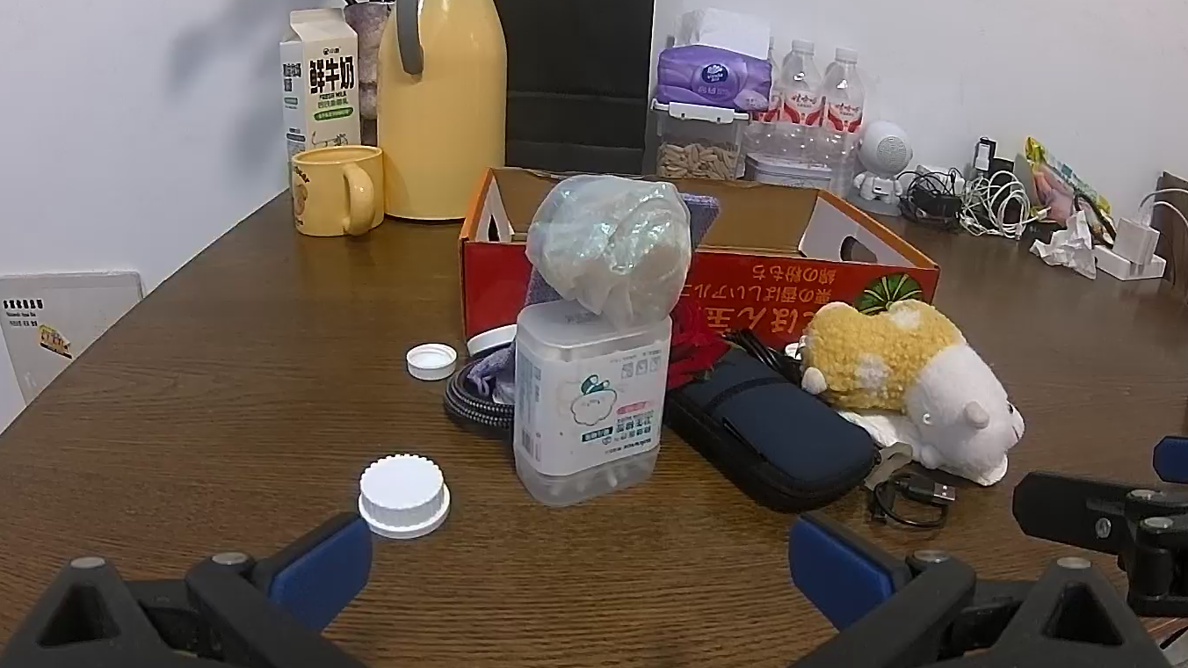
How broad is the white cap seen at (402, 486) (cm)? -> I'd estimate 4.0 centimeters.
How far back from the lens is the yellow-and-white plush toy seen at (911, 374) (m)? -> 0.329 meters, roughly.
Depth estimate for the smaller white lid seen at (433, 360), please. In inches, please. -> It's roughly 15.2 inches from the lens.
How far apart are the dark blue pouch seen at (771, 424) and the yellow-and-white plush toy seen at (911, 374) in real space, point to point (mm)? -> Looks like 95 millimeters.
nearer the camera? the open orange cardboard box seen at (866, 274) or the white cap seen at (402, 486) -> the white cap
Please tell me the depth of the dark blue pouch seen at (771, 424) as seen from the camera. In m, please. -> 0.307 meters or so.
